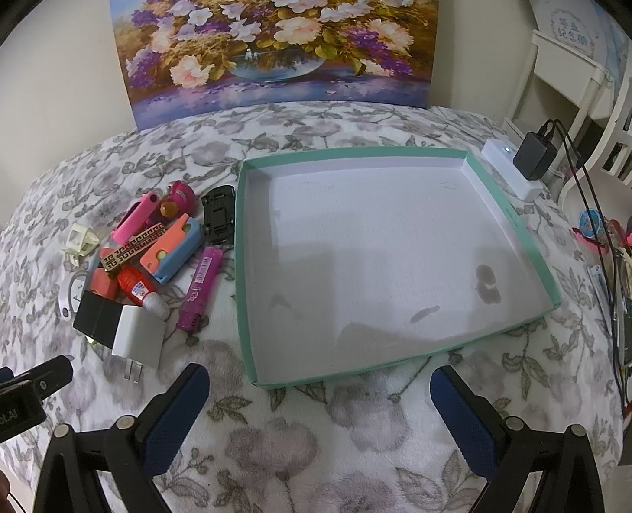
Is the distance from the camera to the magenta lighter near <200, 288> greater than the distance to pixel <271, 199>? No.
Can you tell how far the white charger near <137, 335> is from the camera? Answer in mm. 162 millimeters.
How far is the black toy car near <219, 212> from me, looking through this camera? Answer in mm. 244 millimeters.
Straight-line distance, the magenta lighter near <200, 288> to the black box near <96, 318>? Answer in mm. 104 millimeters.
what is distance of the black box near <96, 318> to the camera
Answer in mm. 169 millimeters.
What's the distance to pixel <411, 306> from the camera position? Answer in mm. 210 millimeters.
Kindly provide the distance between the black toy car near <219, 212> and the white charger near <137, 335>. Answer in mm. 136 millimeters.
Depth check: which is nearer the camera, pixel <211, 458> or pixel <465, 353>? Pixel <211, 458>.
